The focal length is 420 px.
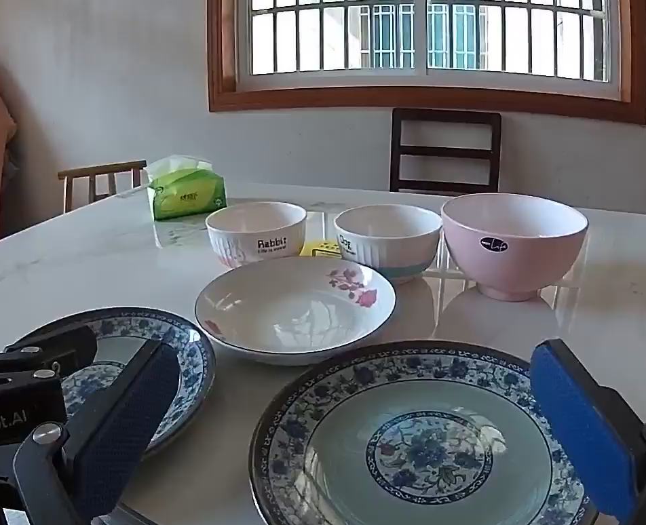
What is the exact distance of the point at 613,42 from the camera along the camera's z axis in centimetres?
98.4

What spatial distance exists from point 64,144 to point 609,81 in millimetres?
2335

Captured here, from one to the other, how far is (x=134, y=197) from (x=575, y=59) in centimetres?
140.5

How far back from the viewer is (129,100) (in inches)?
59.43

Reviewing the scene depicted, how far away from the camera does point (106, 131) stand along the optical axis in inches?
63.28

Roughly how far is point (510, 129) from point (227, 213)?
3.198 feet

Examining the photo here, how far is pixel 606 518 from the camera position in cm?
14.7

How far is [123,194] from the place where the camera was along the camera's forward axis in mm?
828

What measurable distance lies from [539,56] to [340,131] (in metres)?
0.74

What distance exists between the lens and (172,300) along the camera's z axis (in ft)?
1.30

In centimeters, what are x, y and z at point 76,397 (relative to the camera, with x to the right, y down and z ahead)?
(-17.5, 9.9, 24.9)

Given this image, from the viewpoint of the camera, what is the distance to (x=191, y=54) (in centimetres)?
135.1

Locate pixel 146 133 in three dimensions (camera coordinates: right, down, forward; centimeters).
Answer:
(-73.0, -50.5, 153.8)

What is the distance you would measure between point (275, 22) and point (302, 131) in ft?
1.68

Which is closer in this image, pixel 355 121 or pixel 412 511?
pixel 412 511

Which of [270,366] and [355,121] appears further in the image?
[355,121]

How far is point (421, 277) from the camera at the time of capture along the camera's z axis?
16.69 inches

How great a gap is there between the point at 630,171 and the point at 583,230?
3.434ft

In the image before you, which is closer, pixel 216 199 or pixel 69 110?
pixel 216 199

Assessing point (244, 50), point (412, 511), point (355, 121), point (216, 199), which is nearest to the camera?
point (412, 511)

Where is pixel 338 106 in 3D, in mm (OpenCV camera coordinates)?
(44, -493, 1255)

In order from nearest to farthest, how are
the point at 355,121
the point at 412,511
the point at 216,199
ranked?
1. the point at 412,511
2. the point at 216,199
3. the point at 355,121

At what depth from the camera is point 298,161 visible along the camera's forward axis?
1368mm
